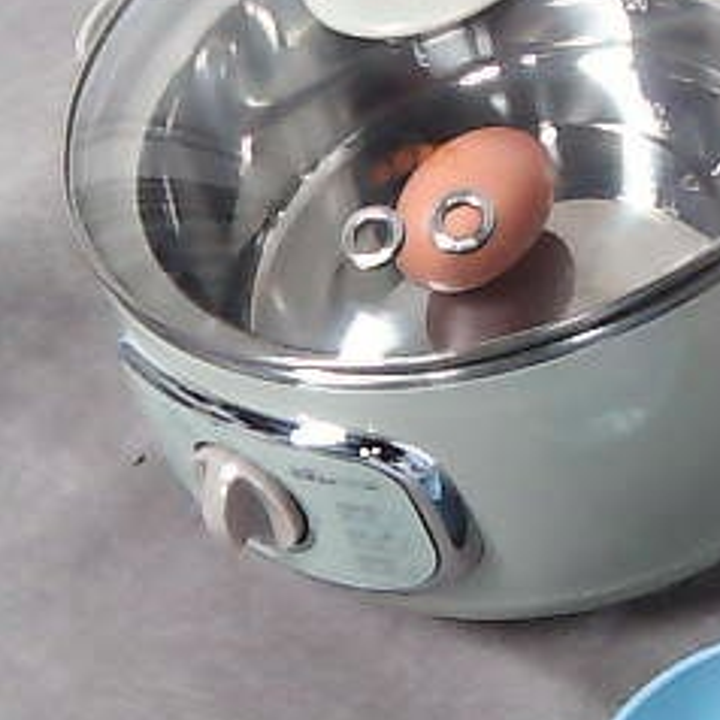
Scrolling through this picture from its lower end, which of the lid or the brown egg located at [494, 167] do you come across first? The brown egg
To pass between the lid and the brown egg located at [494, 167] without going around either, which side of the lid should the fingers skim past, right or left? Left
Viewed from the camera, which direction does the lid move if it trades places with the brown egg located at [494, 167]: left or right? Left
